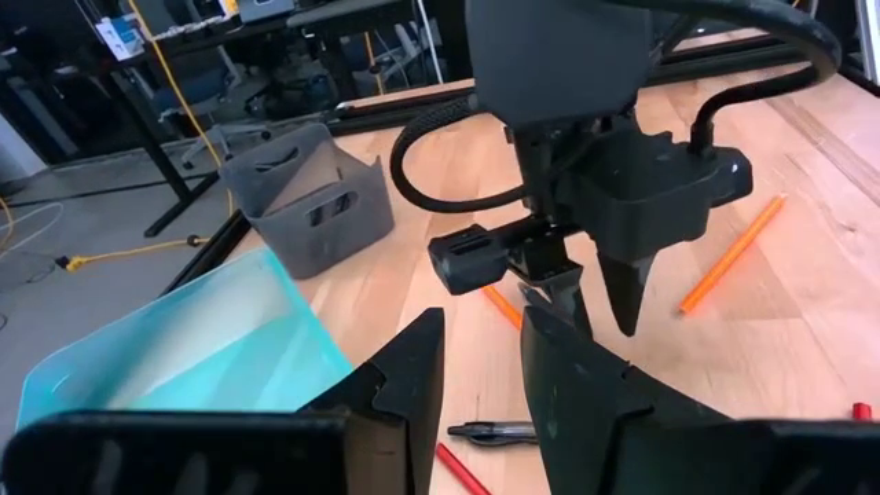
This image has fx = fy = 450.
<question>Is the grey bin at pixel (332, 227) to be moved right or left in the image to line up with the gripper, which stays still?</question>
<answer>right</answer>
<question>I need the black pen at pixel (490, 433) at the orange pencil at pixel (772, 211). Do I move it left or right in the picture?</question>
<answer>right</answer>
<question>If the gripper moves 6 inches forward, will its fingertips overshoot the orange pencil at pixel (772, 211)? Reply YES or NO.</question>
<answer>NO</answer>
<question>So in this frame, is the gripper off to the right or the left of the teal bin at pixel (227, 348)?</question>
<answer>right</answer>
<question>left or right: which way does the orange pencil at pixel (772, 211) go to reach the red pencil at pixel (454, 465)?</question>
<answer>left</answer>
<question>So to get the red pencil at pixel (454, 465) to the grey bin at pixel (332, 227), are we moving it closer to the camera or farther from the camera?</question>
<answer>farther</answer>
